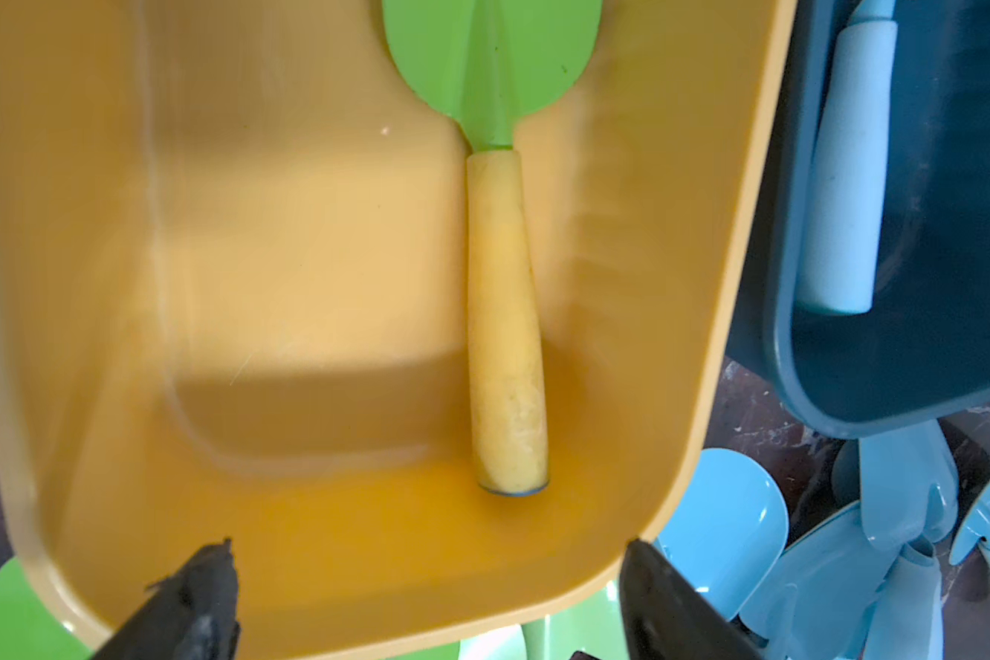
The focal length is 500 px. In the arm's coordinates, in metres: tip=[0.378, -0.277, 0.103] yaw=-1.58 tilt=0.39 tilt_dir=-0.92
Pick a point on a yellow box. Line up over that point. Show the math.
Yellow box: at (317, 399)
Spot straight below the gripper: (350, 384)
Gap right in the image ≈ -0.012 m
Gap up in the image ≈ -0.003 m
Image right, in the arm's axes = (cos(yaw), sin(yaw)) = (cos(-1.58), sin(-1.58)) = (-0.009, -1.000)
Image up, in the arm's axes = (-sin(yaw), cos(yaw)) = (1.000, -0.009)
Move = gap right × image right + gap up × image up = -0.012 × (-0.009, -1.000) + (-0.003) × (1.000, -0.009) = (-0.003, 0.012) m
Goal = tip + move = (0.378, -0.277) + (-0.003, 0.012) = (0.375, -0.265) m
Distance to move = √((-0.003)² + 0.012²) = 0.012 m
Lined up already (within 0.02 m)? 0.012 < 0.02, so yes
